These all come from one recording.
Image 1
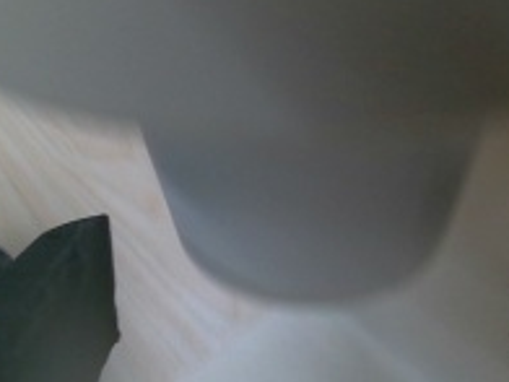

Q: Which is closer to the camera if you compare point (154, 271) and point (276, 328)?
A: point (276, 328)
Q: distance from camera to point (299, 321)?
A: ~0.231 m
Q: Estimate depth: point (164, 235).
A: ~0.283 m
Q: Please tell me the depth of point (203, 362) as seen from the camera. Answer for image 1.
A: ~0.225 m
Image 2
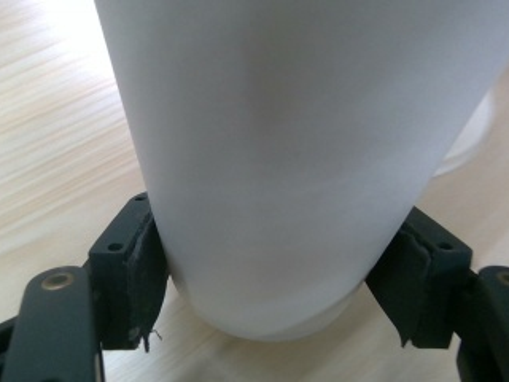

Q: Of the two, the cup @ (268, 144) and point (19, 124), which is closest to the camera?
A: the cup @ (268, 144)
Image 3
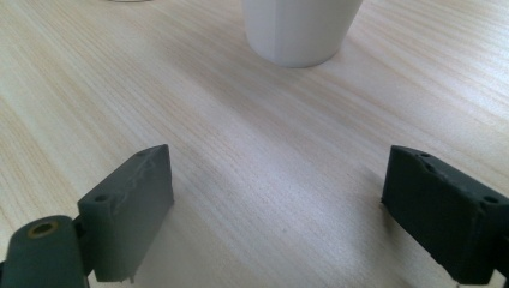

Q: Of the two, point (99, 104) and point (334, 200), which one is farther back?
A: point (99, 104)
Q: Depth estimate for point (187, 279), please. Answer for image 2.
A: ~0.080 m
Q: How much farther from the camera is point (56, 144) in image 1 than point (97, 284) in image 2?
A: 0.283 m
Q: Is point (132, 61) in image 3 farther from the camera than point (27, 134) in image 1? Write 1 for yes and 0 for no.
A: 0
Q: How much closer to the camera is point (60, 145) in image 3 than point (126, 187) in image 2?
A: 0.032 m
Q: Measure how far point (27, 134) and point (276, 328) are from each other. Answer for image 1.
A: ~0.224 m
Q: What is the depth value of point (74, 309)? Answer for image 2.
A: ~0.056 m
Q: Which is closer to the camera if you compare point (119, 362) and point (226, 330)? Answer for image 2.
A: point (226, 330)
